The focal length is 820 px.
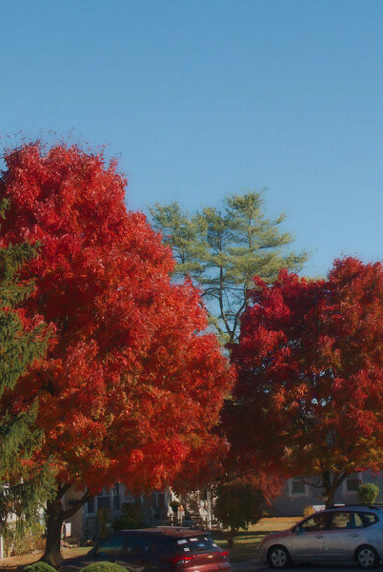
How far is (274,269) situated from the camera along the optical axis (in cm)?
5356

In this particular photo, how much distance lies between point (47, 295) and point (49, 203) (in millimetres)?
2176

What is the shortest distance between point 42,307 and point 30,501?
5.93m

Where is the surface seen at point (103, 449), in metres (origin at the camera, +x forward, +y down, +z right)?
(19.36, 3.84, -2.06)

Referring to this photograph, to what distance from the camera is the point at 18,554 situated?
88.6ft

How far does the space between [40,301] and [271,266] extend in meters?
35.4

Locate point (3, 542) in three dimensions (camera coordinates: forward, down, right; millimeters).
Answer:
(26626, 8236, -6025)

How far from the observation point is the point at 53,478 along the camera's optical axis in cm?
1508

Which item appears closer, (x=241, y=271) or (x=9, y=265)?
(x=9, y=265)

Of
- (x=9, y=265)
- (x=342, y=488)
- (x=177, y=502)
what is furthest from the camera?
(x=342, y=488)

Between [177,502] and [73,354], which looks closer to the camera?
[73,354]

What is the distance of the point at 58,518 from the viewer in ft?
70.7

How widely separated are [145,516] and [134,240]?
1902 cm

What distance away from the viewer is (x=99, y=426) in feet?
58.9

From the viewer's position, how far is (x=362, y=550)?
2156 cm

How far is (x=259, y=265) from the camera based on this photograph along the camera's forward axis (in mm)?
53670

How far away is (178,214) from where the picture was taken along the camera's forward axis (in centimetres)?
5519

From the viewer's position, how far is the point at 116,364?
61.1 feet

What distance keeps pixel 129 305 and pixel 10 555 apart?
41.2 feet

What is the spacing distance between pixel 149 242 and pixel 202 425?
5.50 m

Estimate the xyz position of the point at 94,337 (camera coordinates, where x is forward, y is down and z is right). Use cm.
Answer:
(1924, 120, -226)

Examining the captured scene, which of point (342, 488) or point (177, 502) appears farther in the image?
point (342, 488)

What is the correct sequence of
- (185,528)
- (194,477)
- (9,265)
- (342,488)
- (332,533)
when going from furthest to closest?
1. (342,488)
2. (194,477)
3. (332,533)
4. (185,528)
5. (9,265)
